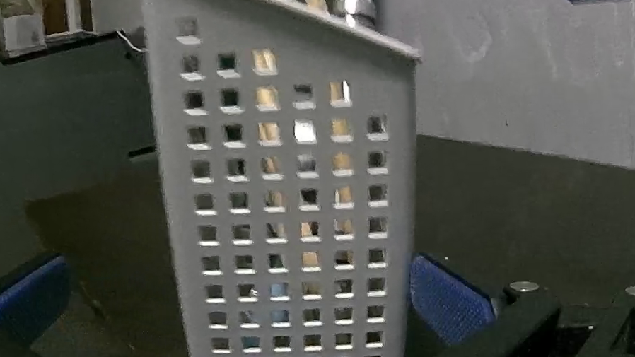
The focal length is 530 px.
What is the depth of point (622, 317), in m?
0.073
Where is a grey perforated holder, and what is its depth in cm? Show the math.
Pixel: (283, 111)
Opposite edges: (162, 184), (413, 152)
Span in pixels = sqrt((413 - 162)**2 + (184 - 152)**2) = 253 px
Real span ~ 7.3 cm
Depth = focal length * real span / span in pixels = 530 * 7.3 / 253 = 15.3 cm
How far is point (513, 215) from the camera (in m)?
0.365
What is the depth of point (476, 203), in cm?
40.5
